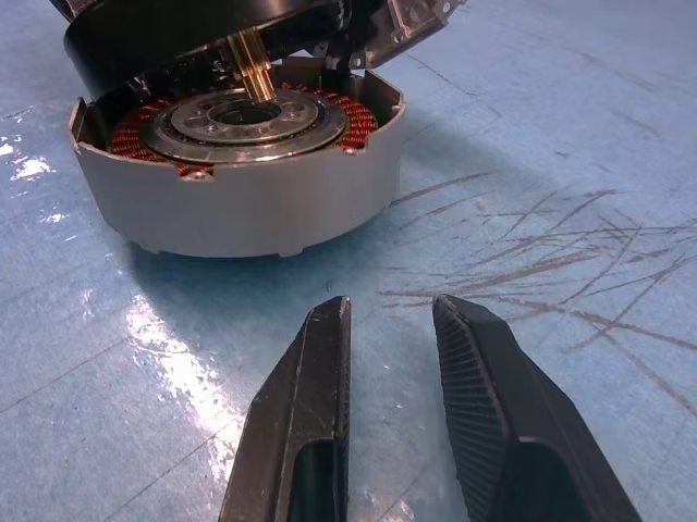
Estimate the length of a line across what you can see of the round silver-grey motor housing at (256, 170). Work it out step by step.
True size ≈ 7.7 cm
Endpoints: (90, 187), (398, 156)
Size in pixels = √((398 − 90)² + (187 − 156)²) = 310 px
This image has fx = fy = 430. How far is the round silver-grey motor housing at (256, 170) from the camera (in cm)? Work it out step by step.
Depth = focal length × true size ÷ size in pixels = 430 × 7.7 ÷ 310 = 10.7 cm
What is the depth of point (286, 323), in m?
0.119
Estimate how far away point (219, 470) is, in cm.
9.4
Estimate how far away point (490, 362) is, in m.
0.071
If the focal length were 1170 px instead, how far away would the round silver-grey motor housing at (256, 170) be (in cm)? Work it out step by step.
Depth = focal length × true size ÷ size in pixels = 1170 × 7.7 ÷ 310 = 29.1 cm
